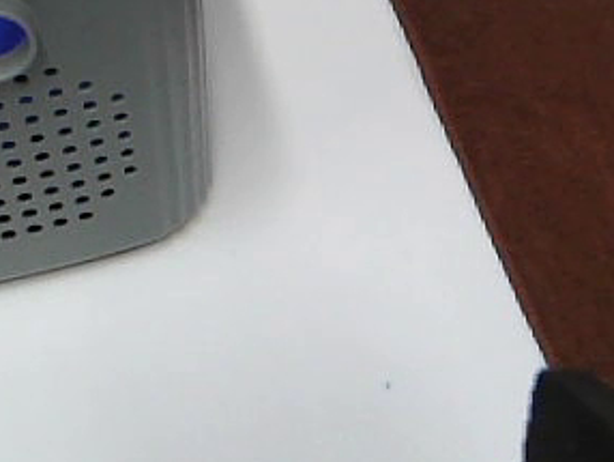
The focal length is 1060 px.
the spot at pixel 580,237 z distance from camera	45.6 centimeters
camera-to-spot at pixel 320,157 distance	48.3 centimeters
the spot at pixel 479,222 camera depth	46.2 centimeters
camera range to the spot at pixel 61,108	35.9 centimeters
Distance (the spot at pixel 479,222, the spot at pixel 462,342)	6.1 centimeters
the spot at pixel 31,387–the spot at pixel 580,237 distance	23.3 centimeters
